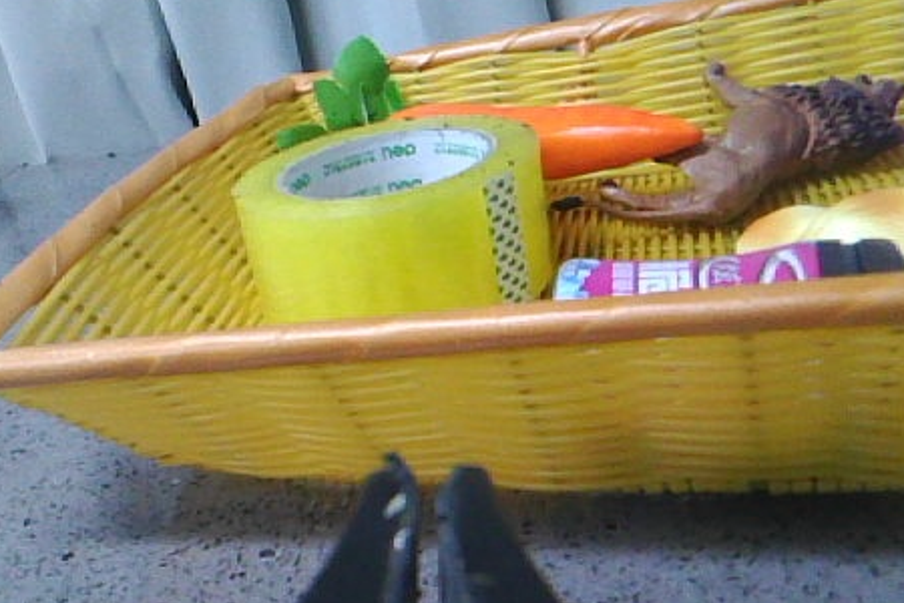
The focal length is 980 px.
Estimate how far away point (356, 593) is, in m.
0.084
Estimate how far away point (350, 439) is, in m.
0.241
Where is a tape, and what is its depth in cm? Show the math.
Location: (390, 218)
Endpoints: (243, 234), (547, 201)
Size in pixels = √((547 - 243)² + (234 - 201)²) = 306 px
Real size ≈ 10.5 cm
Distance from the camera = focal length × real size / size in pixels = 980 × 10.5 / 306 = 33.6 cm
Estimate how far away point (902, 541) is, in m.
0.218
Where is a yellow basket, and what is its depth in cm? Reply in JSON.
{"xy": [426, 415], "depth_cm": 22.3}
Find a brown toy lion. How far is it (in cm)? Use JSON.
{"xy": [778, 147], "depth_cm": 36.9}
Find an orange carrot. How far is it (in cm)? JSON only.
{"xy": [557, 133], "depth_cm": 38.0}
